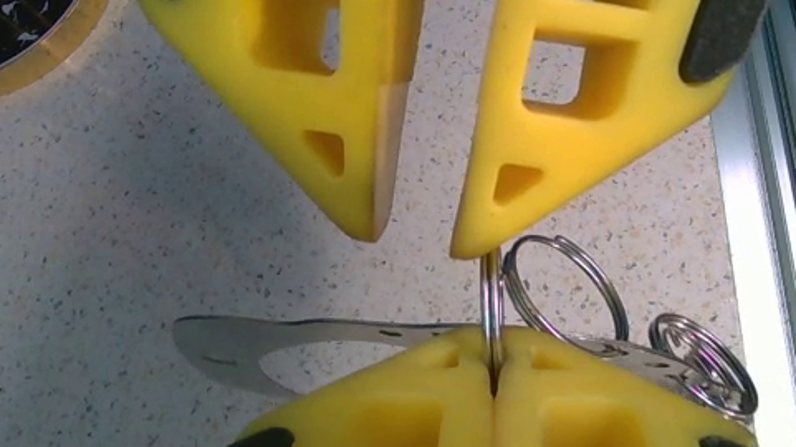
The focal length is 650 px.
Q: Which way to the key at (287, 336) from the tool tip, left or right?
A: left
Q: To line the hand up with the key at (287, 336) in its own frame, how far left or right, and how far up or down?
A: 10.1 cm left and 15.8 cm down
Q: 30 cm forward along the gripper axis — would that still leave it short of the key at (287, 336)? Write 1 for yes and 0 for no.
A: 0
